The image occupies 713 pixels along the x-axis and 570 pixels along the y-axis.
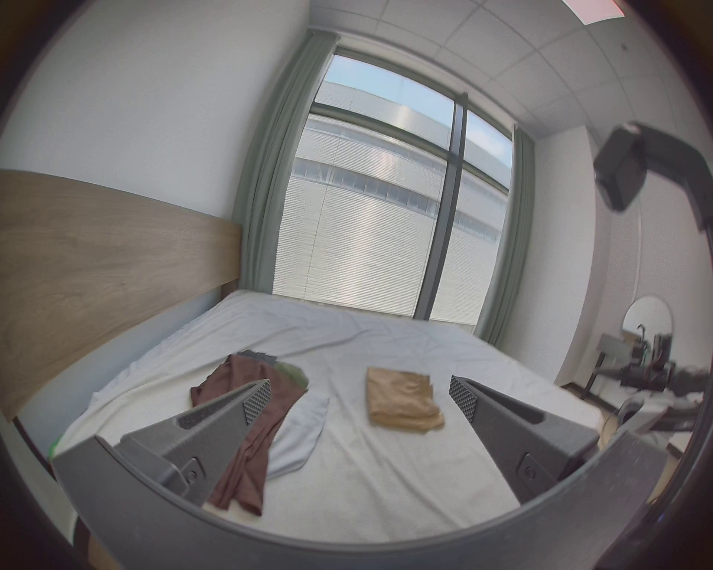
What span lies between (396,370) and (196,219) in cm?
110.3

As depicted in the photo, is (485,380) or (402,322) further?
(402,322)

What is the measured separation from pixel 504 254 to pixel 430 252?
0.82 meters

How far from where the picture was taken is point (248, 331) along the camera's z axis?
771 mm

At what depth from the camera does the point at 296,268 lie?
4.843 ft

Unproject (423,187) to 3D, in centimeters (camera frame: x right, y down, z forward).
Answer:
(62.8, -91.9, 162.6)

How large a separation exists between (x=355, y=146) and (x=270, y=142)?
2.323ft

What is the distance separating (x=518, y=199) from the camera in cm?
160.1

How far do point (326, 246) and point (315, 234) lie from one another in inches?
5.04

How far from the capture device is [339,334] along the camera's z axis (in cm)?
100.9

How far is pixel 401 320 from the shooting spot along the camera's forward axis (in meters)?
1.55

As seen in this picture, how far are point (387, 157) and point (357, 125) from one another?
396mm

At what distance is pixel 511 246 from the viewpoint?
1.66 m

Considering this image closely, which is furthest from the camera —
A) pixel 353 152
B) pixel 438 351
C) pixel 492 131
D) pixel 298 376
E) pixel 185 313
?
pixel 492 131

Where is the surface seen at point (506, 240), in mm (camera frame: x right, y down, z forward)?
(1550, -470, 1650)

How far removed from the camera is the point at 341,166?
4.703ft

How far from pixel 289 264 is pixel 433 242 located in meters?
1.30

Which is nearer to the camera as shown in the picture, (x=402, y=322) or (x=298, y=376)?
(x=298, y=376)

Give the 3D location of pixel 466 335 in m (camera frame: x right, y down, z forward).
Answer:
(0.937, 0.428, 1.483)

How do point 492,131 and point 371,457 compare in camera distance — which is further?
point 492,131

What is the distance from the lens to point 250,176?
1.14 metres

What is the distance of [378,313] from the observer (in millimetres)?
1709

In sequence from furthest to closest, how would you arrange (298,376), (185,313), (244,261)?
(244,261)
(185,313)
(298,376)
